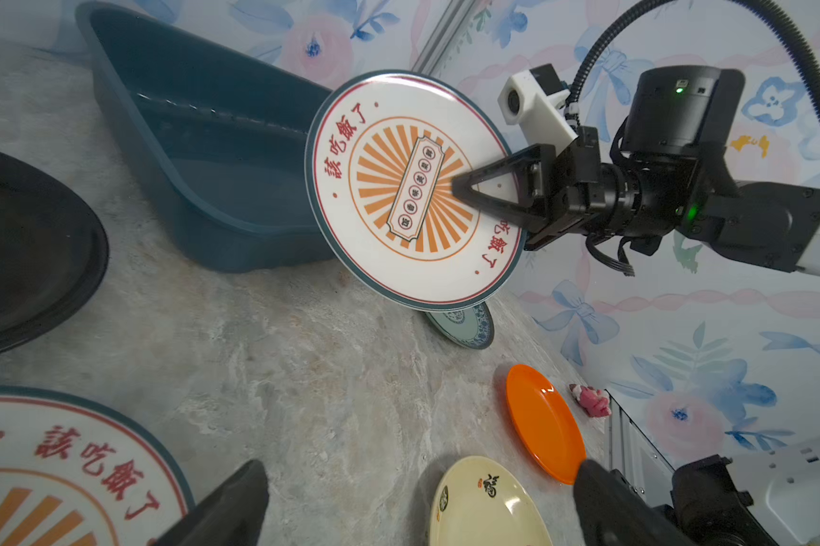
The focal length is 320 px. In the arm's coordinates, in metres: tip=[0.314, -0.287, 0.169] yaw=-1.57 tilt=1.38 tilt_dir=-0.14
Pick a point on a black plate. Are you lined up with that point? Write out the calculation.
Black plate: at (62, 266)
Where the gripper would land if lowered vertically: below the picture
Error right in the picture ≈ -0.170 m
Error up in the picture ≈ 0.116 m
Picture right, in the arm's axes = (cos(yaw), sin(yaw)) = (cos(-1.57), sin(-1.57)) = (0.001, -1.000)
Picture up, in the arm's axes = (-sin(yaw), cos(yaw)) = (1.000, 0.001)
Move = error right × picture right + error up × picture up = -0.170 × (0.001, -1.000) + 0.116 × (1.000, 0.001) = (0.116, 0.170) m
Target = tip + move = (0.314, -0.287) + (0.116, 0.170) = (0.430, -0.117) m
Distance to move = √(0.116² + 0.170²) = 0.206 m
Lined up (within 0.02 m)? 0.206 ≥ 0.02, so no
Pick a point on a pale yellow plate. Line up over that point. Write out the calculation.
Pale yellow plate: at (487, 530)
Where the gripper would land if lowered vertically: below the picture
Error right in the picture ≈ 0.187 m
Error up in the picture ≈ 0.050 m
Picture right, in the arm's axes = (cos(yaw), sin(yaw)) = (cos(-1.57), sin(-1.57)) = (0.001, -1.000)
Picture up, in the arm's axes = (-sin(yaw), cos(yaw)) = (1.000, 0.001)
Move = error right × picture right + error up × picture up = 0.187 × (0.001, -1.000) + 0.050 × (1.000, 0.001) = (0.050, -0.187) m
Target = tip + move = (0.314, -0.287) + (0.050, -0.187) = (0.364, -0.474) m
Distance to move = √(0.050² + (-0.187)²) = 0.194 m
Lined up before moving (within 0.02 m)? 0.194 ≥ 0.02, so no
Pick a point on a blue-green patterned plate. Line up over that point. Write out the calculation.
Blue-green patterned plate: at (465, 326)
Where the gripper would land if lowered vertically: below the picture
Error right in the picture ≈ 0.183 m
Error up in the picture ≈ 0.280 m
Picture right, in the arm's axes = (cos(yaw), sin(yaw)) = (cos(-1.57), sin(-1.57)) = (0.001, -1.000)
Picture up, in the arm's axes = (-sin(yaw), cos(yaw)) = (1.000, 0.001)
Move = error right × picture right + error up × picture up = 0.183 × (0.001, -1.000) + 0.280 × (1.000, 0.001) = (0.280, -0.183) m
Target = tip + move = (0.314, -0.287) + (0.280, -0.183) = (0.594, -0.470) m
Distance to move = √(0.280² + (-0.183)²) = 0.334 m
Lined up before moving (within 0.02 m)? 0.334 ≥ 0.02, so no
